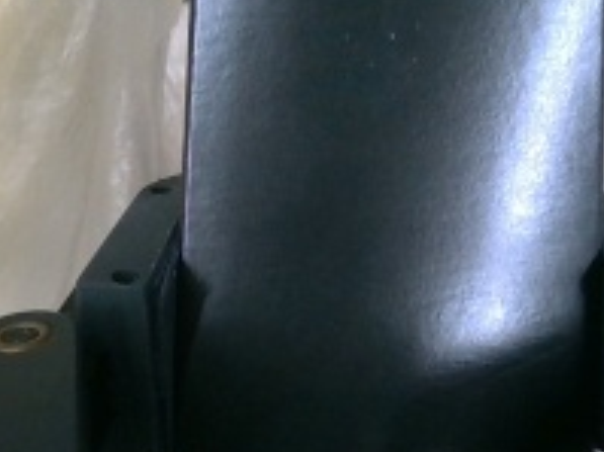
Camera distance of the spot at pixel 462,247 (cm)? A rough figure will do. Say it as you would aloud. Nine centimetres
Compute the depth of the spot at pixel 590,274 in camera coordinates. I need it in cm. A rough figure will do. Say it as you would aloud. Nine centimetres
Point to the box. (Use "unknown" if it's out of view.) 393,165
